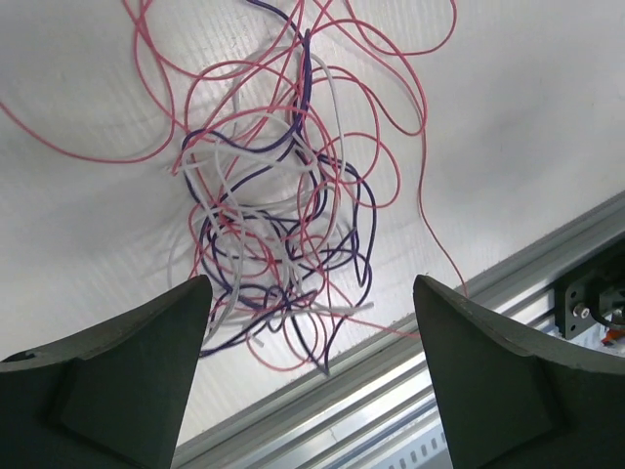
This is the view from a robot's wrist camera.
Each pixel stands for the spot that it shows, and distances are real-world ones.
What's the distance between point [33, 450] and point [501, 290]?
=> approx. 0.305 m
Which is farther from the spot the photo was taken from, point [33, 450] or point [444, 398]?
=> point [444, 398]
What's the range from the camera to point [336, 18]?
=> approx. 0.176 m
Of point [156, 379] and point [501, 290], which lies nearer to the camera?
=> point [156, 379]
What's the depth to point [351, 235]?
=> approx. 0.226 m
